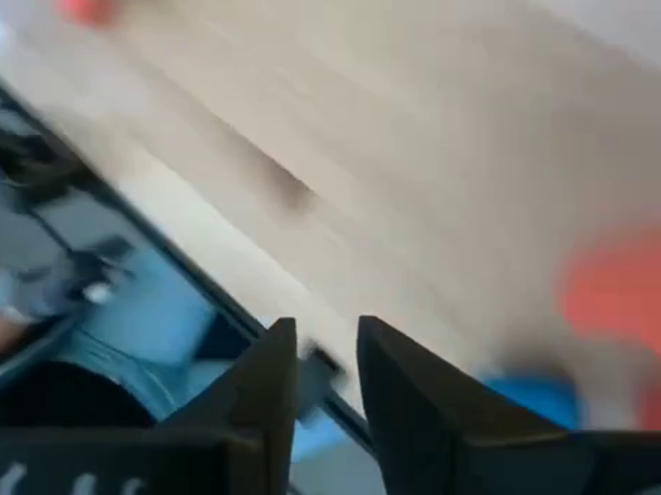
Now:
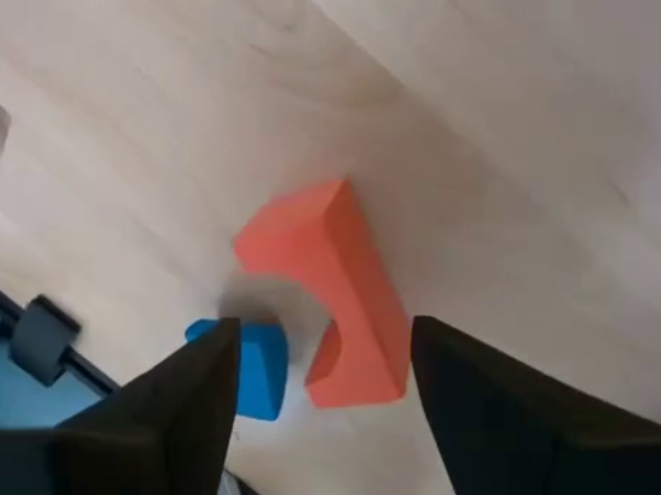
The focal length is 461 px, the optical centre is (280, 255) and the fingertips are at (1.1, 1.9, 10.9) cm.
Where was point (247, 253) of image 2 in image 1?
[577, 315]
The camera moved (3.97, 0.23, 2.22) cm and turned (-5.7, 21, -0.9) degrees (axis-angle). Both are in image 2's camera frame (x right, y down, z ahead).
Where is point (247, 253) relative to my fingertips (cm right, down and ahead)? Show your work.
Match in image 1: (577, 315)
Lens distortion: small
Without the rotation = (577, 315) rotated by (5.7, -21, 0.9) degrees = (374, 266)
Shift in x = 374 - 247 = 127 px
Pixels from centre = 374 - 280 = 94 px
Depth = (focal length * move right - pixels from centre * move ahead) / shift = (461 * 3.97 - 94 * 2.22) / 127 = (1830.17 - 208.68) / 127 = 1621.49 / 127 = 12.8 cm
Right of the camera = (x - centre x) * depth / focal length = (247 - 280) * 12.8 / 461 = -0.9 cm
Down from the camera = (y - centre y) * depth / focal length = (253 - 255) * 12.8 / 461 = -0.1 cm
Offset = (right, down, depth) - fingertips = (-0.9, -0.1, 12.8) - (1.1, 1.9, 10.9) = (-2.0, -2.0, 1.9) cm
Would closing now pinch that exact spot? no
